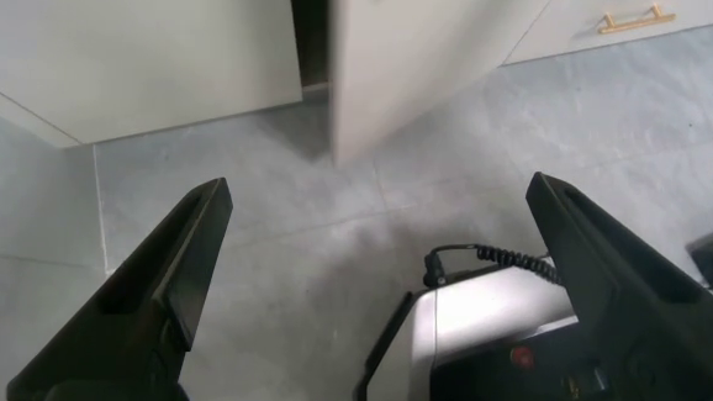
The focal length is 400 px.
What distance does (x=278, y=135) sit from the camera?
30.08 inches

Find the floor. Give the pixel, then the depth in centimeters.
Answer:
(327, 227), 75.8 centimeters

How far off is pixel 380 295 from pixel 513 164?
37.8cm

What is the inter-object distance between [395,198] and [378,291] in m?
0.18

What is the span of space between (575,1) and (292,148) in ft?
1.69

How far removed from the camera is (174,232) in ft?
0.34

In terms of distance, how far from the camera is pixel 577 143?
2.766 feet

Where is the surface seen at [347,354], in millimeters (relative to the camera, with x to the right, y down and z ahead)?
(-18, 279, 721)

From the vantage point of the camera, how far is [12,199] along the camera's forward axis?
1.727ft

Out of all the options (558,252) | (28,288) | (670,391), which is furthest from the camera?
(28,288)

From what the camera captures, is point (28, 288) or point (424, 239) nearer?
point (28, 288)

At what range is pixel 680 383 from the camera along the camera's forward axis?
7.4cm

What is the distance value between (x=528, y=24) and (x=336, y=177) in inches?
16.02

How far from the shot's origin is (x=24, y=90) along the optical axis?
47.1 cm

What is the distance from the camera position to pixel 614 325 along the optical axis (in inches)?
3.59

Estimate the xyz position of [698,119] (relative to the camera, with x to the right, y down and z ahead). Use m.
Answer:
(0.755, -0.180, 0.888)

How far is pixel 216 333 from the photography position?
709mm

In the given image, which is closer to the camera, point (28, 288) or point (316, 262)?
point (28, 288)
